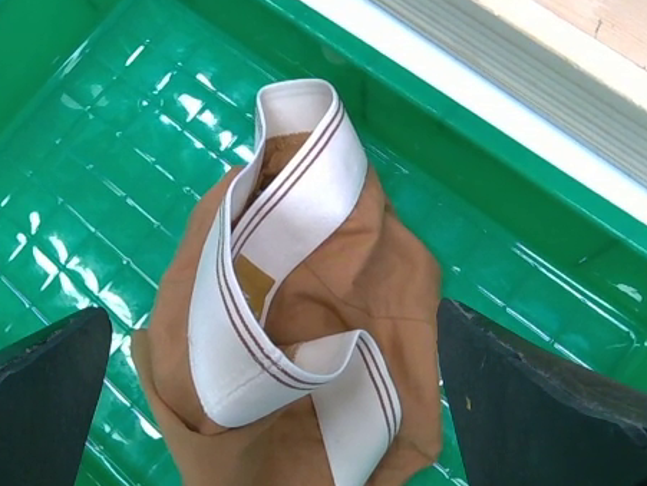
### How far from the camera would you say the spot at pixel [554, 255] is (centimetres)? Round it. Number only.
27

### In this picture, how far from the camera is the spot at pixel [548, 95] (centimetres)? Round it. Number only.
28

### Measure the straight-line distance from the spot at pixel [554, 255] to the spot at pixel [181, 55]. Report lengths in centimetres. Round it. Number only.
23

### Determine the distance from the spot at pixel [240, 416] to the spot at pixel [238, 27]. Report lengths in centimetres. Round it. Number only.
21

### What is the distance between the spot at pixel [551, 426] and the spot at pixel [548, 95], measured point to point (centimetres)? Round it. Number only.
23

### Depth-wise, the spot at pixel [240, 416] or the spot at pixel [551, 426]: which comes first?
spot at pixel [551, 426]

